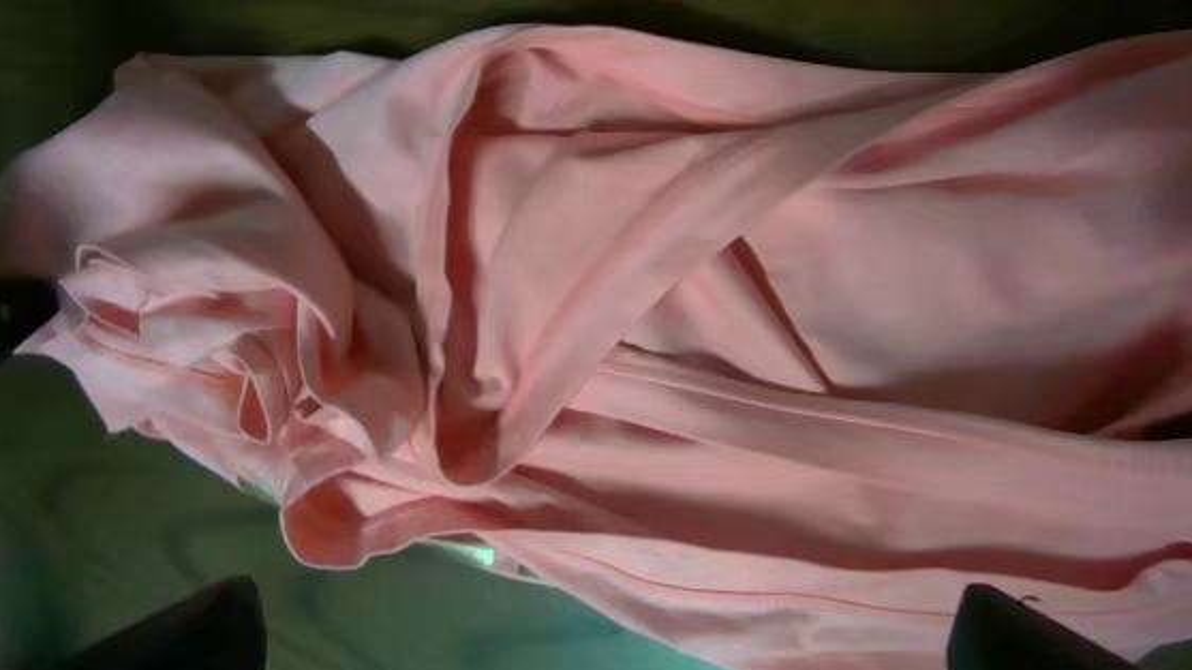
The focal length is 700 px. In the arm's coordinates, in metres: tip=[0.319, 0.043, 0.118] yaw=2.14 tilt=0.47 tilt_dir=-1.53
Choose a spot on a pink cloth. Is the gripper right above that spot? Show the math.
Pink cloth: at (726, 324)
Where the gripper would land: (770, 434)
Offset right in the picture ≈ -0.015 m
Offset up in the picture ≈ 0.030 m
Picture right, in the arm's axes = (cos(yaw), sin(yaw)) = (cos(2.14), sin(2.14)) = (-0.539, 0.842)
Picture up, in the arm's axes = (-sin(yaw), cos(yaw)) = (-0.842, -0.539)
Move = offset right × picture right + offset up × picture up = -0.015 × (-0.539, 0.842) + 0.030 × (-0.842, -0.539) = (-0.017, -0.029) m
Target = tip + move = (0.319, 0.043) + (-0.017, -0.029) = (0.302, 0.014) m
Distance to move = √((-0.017)² + (-0.029)²) = 0.034 m
Lined up (within 0.02 m)? 0.034 ≥ 0.02, so no
